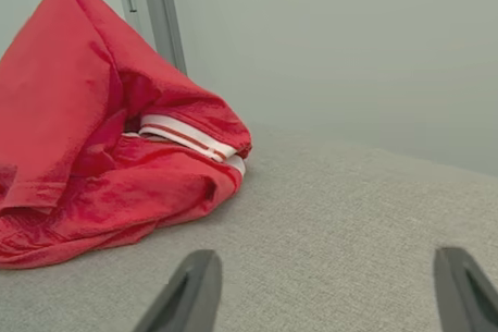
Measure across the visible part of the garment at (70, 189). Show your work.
True size ≈ 19.6 cm
Edges: (14, 268), (164, 60)
Apparent size = √((164 − 14)² + (268 − 60)²) = 256 px
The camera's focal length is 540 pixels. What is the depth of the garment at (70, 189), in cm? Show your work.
Depth = focal length × true size ÷ apparent size = 540 × 19.6 ÷ 256 = 41.3 cm
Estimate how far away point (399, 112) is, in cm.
82.8
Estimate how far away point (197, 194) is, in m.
0.40
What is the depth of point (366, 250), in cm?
36.6
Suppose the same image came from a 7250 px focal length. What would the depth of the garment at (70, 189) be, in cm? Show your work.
Depth = focal length × true size ÷ apparent size = 7250 × 19.6 ÷ 256 = 555.1 cm
